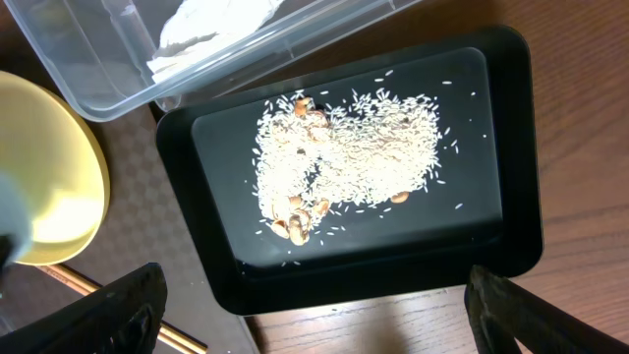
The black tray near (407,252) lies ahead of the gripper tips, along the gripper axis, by 16.7 cm.
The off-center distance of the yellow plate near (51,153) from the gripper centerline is 24.9 cm left.
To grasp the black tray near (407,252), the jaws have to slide right.
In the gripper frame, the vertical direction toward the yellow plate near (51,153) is down.
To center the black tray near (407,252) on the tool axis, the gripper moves 8.7 cm right and 11.5 cm down.
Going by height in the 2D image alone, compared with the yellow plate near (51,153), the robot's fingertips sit lower.
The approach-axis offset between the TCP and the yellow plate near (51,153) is 20.8 cm.
